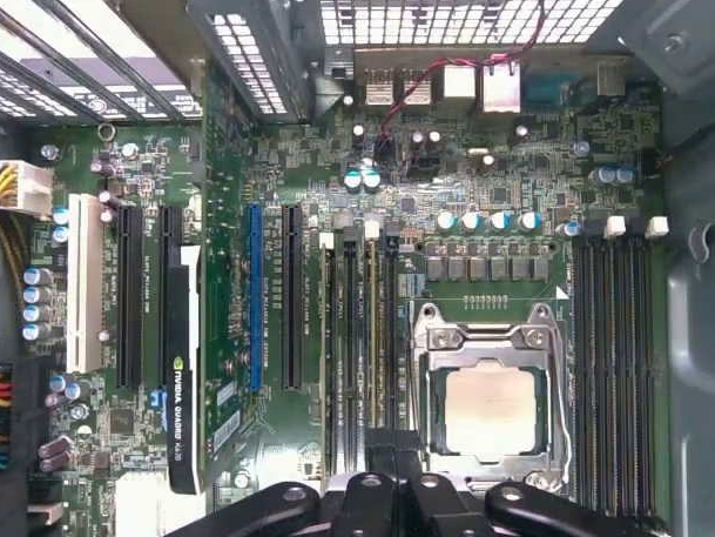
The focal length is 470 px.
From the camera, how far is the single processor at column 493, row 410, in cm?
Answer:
22.2 centimeters
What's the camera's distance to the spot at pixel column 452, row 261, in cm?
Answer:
22.7 centimeters
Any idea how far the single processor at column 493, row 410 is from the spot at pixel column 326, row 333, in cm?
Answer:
8.9 centimeters
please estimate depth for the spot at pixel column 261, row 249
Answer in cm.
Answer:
23.4 centimeters
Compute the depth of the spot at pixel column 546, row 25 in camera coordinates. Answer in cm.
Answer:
18.4 centimeters
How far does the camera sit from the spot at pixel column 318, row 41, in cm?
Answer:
19.5 centimeters
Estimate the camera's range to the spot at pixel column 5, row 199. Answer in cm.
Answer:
20.9 centimeters
